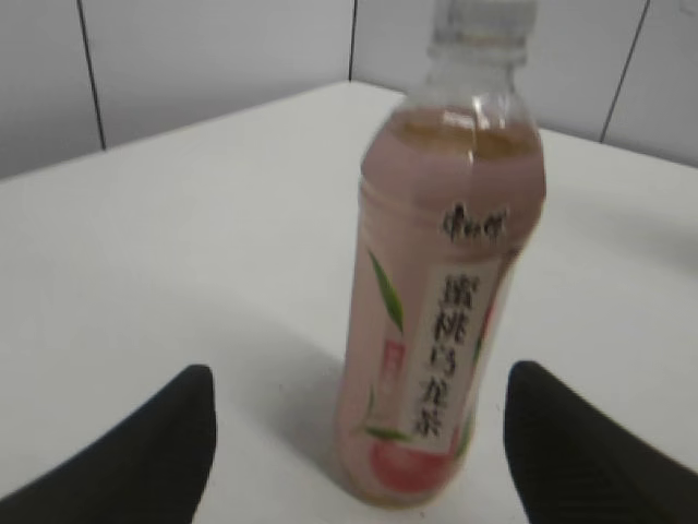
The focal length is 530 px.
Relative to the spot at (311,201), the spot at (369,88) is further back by 33.5 centimetres.
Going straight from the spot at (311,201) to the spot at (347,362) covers 27.9 centimetres.
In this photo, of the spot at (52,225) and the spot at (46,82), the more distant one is the spot at (46,82).
